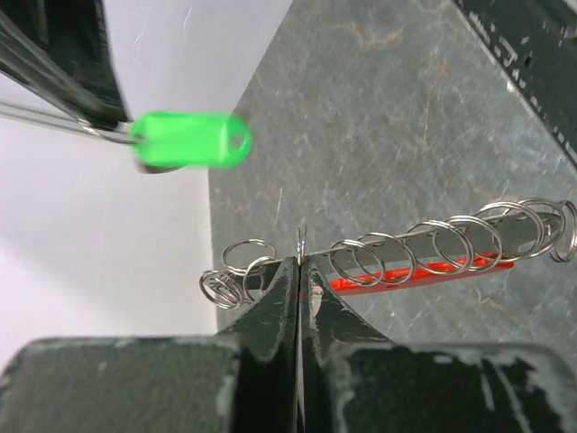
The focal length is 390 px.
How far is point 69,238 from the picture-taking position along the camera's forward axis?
2.710 feet

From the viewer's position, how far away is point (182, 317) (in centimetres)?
84.5

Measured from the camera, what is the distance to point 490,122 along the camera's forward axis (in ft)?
1.102

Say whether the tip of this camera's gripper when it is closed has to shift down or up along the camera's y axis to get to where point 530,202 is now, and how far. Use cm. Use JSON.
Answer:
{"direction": "up", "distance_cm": 3.0}

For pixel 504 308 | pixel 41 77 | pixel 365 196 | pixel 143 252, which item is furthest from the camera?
pixel 143 252

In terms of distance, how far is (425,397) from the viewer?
3.0 centimetres

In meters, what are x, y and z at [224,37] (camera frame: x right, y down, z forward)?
(-0.135, -0.381, 0.835)

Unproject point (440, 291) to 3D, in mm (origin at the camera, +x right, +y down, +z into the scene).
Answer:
(142, 70, 356)

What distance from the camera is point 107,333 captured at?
76.1 centimetres

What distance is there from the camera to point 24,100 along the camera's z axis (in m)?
0.897

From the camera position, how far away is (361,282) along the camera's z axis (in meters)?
0.149

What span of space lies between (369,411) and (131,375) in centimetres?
1.9

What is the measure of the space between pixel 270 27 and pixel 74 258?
62.7 centimetres

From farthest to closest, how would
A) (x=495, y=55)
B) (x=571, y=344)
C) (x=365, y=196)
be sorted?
(x=365, y=196) → (x=495, y=55) → (x=571, y=344)

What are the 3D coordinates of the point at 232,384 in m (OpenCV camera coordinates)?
(-0.005, 0.014, 0.032)

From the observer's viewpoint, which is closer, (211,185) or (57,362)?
(57,362)

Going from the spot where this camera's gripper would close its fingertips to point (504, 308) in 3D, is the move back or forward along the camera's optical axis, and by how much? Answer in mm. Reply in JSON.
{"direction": "forward", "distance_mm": 151}

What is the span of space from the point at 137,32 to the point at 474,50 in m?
0.692

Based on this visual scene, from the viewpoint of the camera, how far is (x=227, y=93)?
95.3cm

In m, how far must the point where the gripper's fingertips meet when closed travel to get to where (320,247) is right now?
0.391

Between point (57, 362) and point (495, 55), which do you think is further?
point (495, 55)

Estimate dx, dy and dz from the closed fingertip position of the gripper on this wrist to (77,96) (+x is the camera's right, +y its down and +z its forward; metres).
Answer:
(-0.084, -0.064, 0.000)

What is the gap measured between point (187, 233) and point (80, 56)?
0.831 metres

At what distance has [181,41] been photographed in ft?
2.736

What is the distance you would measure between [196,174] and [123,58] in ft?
1.118

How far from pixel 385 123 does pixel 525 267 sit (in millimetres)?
236

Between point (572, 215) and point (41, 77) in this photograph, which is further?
point (572, 215)
